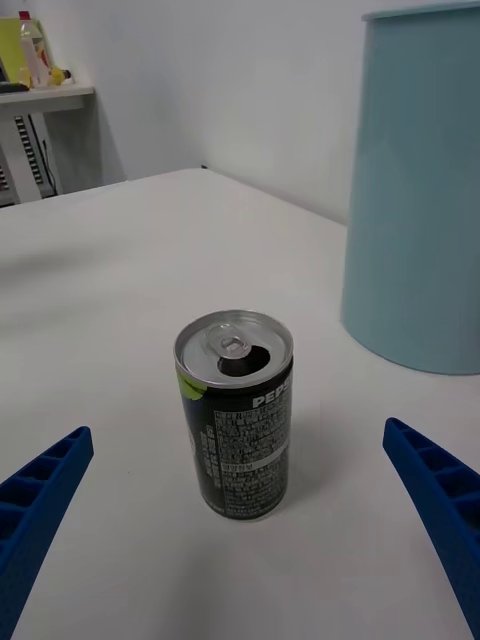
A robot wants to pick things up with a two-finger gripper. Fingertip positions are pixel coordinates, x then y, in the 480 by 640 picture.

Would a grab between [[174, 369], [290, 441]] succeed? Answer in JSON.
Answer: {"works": true}

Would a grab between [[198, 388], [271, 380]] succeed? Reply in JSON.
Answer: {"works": false, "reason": "too_narrow"}

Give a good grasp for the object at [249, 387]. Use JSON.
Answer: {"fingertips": [[159, 396], [313, 386]]}

